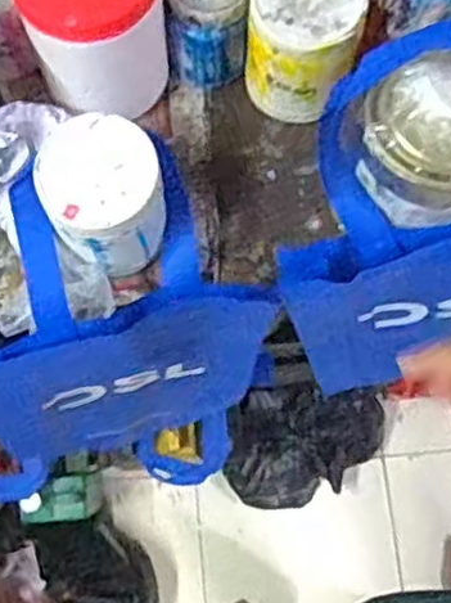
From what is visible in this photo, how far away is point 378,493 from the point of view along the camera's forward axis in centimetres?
137.7

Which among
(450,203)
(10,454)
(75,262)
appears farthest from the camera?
(10,454)

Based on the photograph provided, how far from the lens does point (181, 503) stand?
138.0 cm

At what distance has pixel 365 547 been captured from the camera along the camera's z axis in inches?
53.99

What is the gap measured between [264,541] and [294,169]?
85.1 cm

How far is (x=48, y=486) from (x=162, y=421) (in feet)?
0.631

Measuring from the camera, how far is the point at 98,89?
2.069 feet

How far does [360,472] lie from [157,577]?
1.189 feet

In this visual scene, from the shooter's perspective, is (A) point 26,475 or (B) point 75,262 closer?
(B) point 75,262

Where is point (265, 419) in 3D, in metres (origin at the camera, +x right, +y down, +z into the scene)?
(0.060, 0.178, 1.296)

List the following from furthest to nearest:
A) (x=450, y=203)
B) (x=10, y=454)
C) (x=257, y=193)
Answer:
(x=10, y=454) → (x=257, y=193) → (x=450, y=203)

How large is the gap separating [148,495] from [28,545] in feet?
0.744

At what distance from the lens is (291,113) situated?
66.4 cm

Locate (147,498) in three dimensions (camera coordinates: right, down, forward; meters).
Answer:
(-0.126, 0.314, 1.373)

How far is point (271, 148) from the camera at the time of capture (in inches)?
26.78

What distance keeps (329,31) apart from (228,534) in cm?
97.0

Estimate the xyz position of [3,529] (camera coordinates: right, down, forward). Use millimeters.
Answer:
(-316, 322, 1208)

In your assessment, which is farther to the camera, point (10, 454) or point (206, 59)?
point (10, 454)

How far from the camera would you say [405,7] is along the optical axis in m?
0.593

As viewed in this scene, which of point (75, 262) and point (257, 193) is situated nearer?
point (75, 262)

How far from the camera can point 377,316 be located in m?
0.731

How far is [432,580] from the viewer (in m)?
1.366

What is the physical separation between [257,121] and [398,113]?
0.590ft
